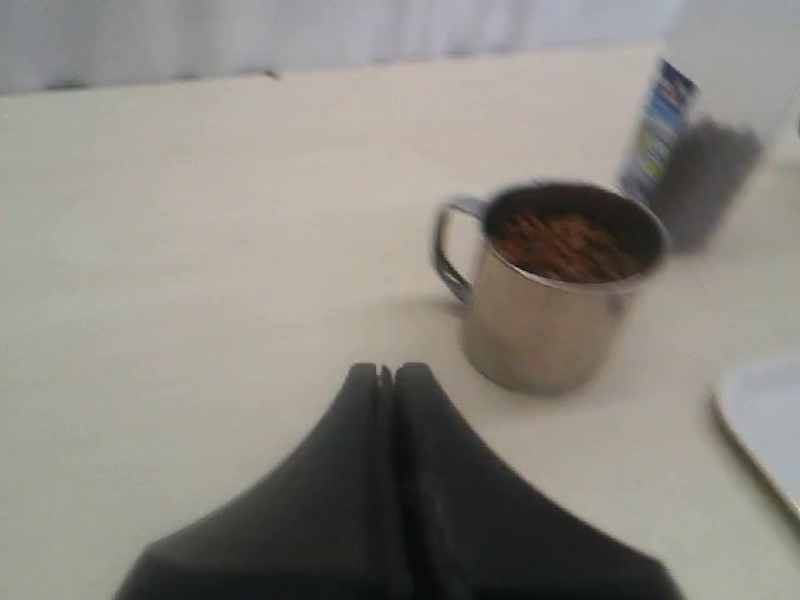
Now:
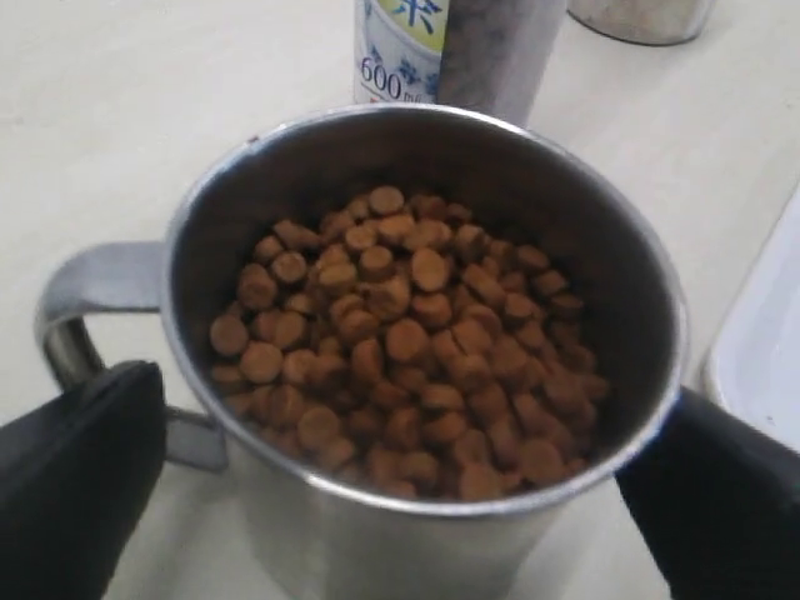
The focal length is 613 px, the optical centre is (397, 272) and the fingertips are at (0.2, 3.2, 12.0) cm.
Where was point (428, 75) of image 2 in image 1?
[648, 190]
